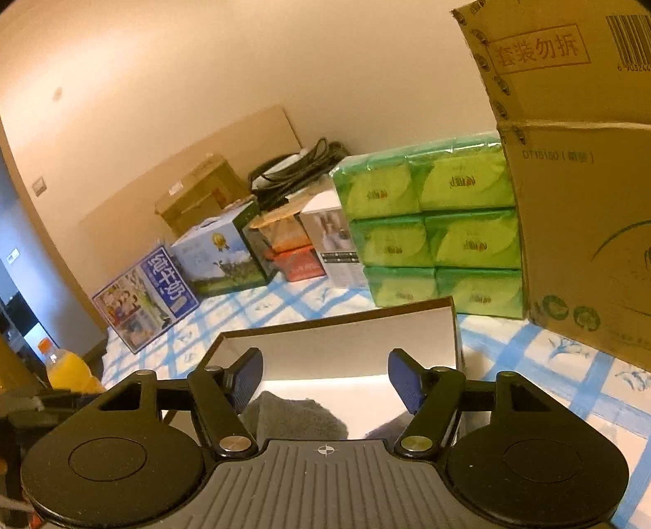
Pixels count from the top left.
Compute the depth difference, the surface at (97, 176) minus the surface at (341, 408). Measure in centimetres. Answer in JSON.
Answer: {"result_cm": 90.8}
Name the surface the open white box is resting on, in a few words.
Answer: A table with a blue-and-white checked tablecloth
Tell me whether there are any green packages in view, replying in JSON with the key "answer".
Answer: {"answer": "yes"}
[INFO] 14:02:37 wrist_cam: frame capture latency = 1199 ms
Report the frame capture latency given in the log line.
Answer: The frame capture latency is 1199 ms.
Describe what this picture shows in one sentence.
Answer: A black gripper is held over an open white box with grey cloth inside, on a table with green packs, assorted boxes and a large cardboard box behind it.
